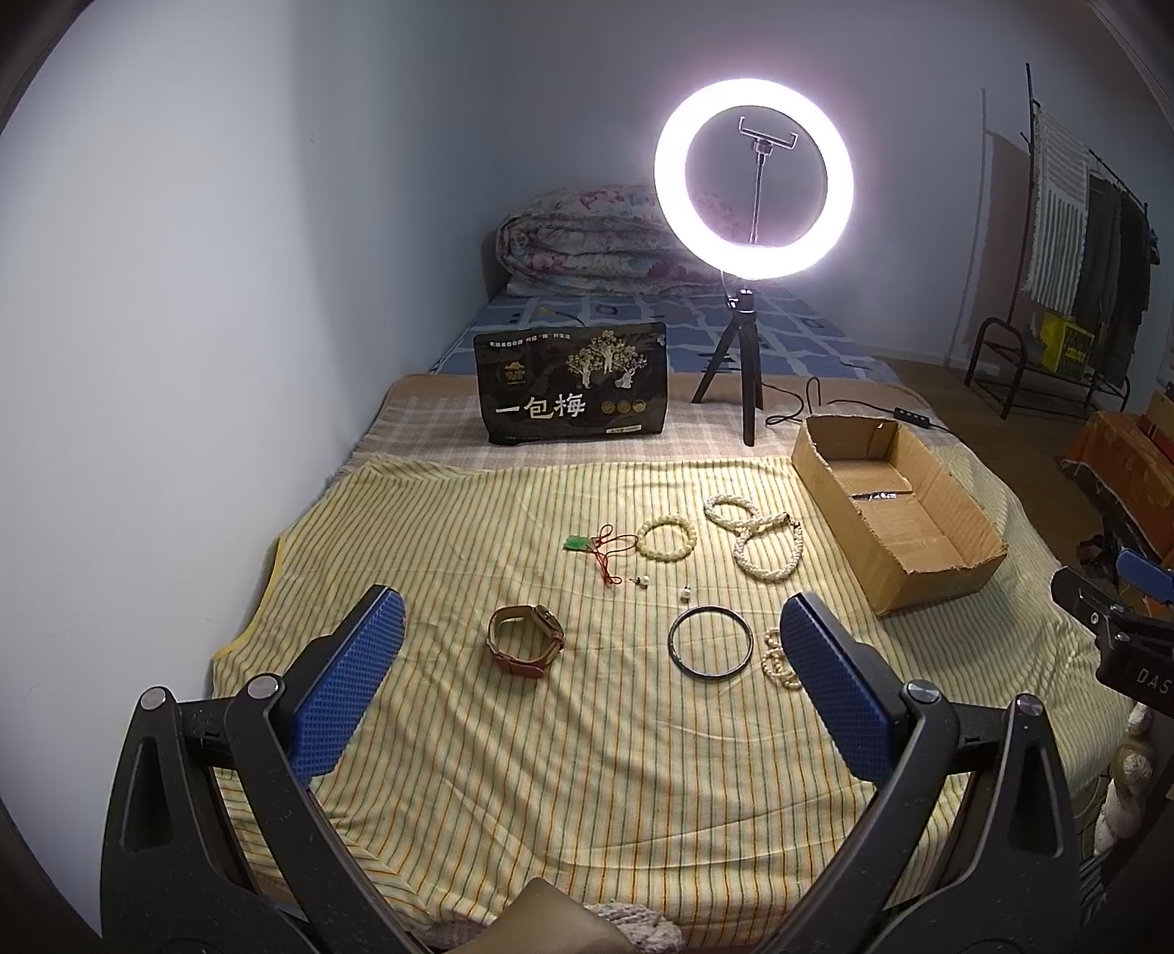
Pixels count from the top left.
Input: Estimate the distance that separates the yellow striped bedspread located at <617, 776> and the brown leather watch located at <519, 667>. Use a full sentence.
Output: Measured point to point, the yellow striped bedspread located at <617, 776> and the brown leather watch located at <519, 667> are 10.8 cm apart.
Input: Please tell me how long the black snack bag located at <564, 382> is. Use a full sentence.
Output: From one end to the other, the black snack bag located at <564, 382> is roughly 23.3 cm.
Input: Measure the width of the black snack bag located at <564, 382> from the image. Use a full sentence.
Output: In reality, the black snack bag located at <564, 382> is 14.1 cm wide.
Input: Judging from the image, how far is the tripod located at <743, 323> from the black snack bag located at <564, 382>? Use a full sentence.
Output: A straight line from the tripod located at <743, 323> to the black snack bag located at <564, 382> would be 24.6 cm long.
